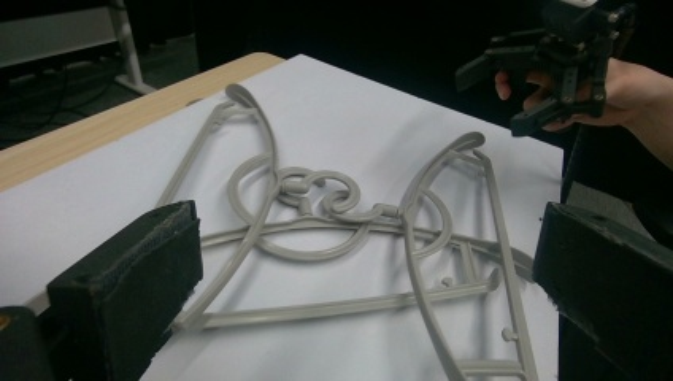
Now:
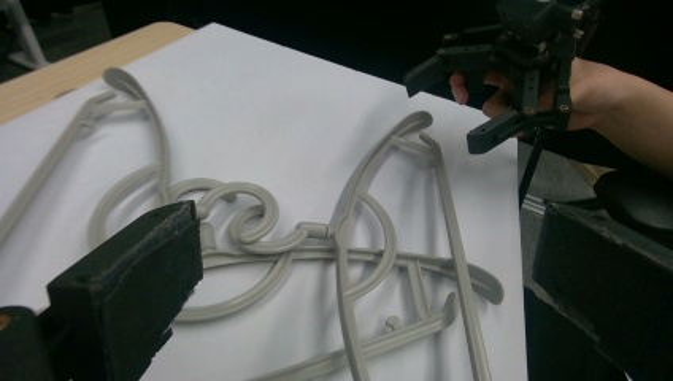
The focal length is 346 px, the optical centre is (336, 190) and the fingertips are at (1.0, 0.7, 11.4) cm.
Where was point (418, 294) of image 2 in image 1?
[468, 265]
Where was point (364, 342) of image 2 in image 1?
[427, 290]
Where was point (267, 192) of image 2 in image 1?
[351, 180]
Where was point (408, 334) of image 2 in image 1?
[460, 290]
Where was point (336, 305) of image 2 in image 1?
[405, 263]
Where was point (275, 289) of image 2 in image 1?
[356, 249]
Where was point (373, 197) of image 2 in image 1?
[434, 193]
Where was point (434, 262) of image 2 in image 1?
[482, 245]
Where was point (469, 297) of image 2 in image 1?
[510, 269]
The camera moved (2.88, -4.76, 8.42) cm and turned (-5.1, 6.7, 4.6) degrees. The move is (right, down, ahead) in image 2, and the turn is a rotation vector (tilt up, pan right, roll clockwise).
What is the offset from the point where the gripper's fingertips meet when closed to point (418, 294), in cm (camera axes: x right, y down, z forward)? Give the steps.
Match in image 1: (468, 265)
Lens distortion: small
Without the rotation = (468, 265) rotated by (5.1, -6.7, -4.6) degrees = (426, 222)
Shift in y = 222 - 294 = -72 px
Pixels from centre = 222 - 190 = 32 px
Depth = (focal length * move down - pixels from centre * move ahead) / shift = (346 * (-4.76) - 32 * 8.42) / (-72) = (-1646.96 - 269.44) / (-72) = -1916.4 / (-72) = 26.6 cm
Right of the camera = (x - centre x) * depth / focal length = (418 - 336) * 26.6 / 346 = 6.3 cm
Down from the camera = (y - centre y) * depth / focal length = (294 - 190) * 26.6 / 346 = 8.0 cm
Offset = (right, down, depth) - fingertips = (6.3, 8.0, 26.6) - (1.0, 0.7, 11.4) = (5.3, 7.3, 15.2) cm
Would the fingertips close on that exact spot? no
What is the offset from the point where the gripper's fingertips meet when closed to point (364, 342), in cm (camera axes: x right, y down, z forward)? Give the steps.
Match in image 1: (427, 290)
Lens distortion: small
Without the rotation = (427, 290) rotated by (5.1, -6.7, -4.6) degrees = (390, 250)
Shift in y = 250 - 342 = -92 px
Pixels from centre = 250 - 190 = 60 px
Depth = (focal length * move down - pixels from centre * move ahead) / shift = (346 * (-4.76) - 60 * 8.42) / (-92) = (-1646.96 - 505.2) / (-92) = -2152.16 / (-92) = 23.4 cm
Right of the camera = (x - centre x) * depth / focal length = (364 - 336) * 23.4 / 346 = 1.9 cm
Down from the camera = (y - centre y) * depth / focal length = (342 - 190) * 23.4 / 346 = 10.3 cm
Offset = (right, down, depth) - fingertips = (1.9, 10.3, 23.4) - (1.0, 0.7, 11.4) = (0.9, 9.6, 12.0) cm
Would the fingertips close on that exact spot? no
